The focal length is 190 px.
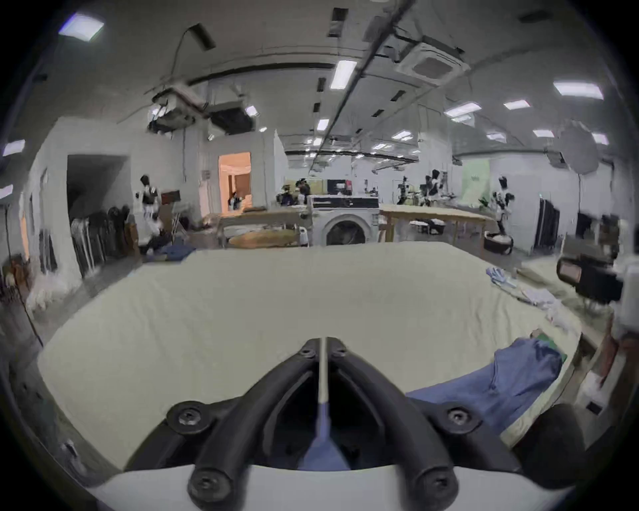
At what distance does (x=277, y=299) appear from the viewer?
1.852ft

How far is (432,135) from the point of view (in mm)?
4986

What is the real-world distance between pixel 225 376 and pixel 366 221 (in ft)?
4.967

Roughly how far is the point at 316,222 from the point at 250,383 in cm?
135.5

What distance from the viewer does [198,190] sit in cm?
483.5

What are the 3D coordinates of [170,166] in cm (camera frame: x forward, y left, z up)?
(405.4, 444.3, 266.6)

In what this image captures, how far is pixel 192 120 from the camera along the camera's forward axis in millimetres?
3835

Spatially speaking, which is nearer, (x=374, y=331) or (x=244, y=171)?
(x=374, y=331)

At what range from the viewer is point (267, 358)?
340 mm

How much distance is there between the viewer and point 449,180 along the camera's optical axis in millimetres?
5416

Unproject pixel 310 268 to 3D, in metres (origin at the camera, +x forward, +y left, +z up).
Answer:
(0.809, 0.041, -0.052)

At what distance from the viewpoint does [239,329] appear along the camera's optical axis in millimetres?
418

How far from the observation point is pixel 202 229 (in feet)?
15.993

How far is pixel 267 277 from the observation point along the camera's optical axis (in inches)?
28.10

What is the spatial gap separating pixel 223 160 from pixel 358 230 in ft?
20.240

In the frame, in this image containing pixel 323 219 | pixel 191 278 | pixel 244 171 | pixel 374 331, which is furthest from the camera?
pixel 244 171

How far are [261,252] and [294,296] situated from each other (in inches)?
20.82

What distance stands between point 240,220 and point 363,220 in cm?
105.1

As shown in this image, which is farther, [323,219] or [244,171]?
[244,171]

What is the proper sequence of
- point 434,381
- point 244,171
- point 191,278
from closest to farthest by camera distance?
1. point 434,381
2. point 191,278
3. point 244,171

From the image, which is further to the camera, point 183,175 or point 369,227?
point 183,175

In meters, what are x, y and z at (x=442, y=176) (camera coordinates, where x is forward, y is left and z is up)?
(5.403, -4.344, 2.830)

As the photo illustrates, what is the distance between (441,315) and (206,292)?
2.465ft
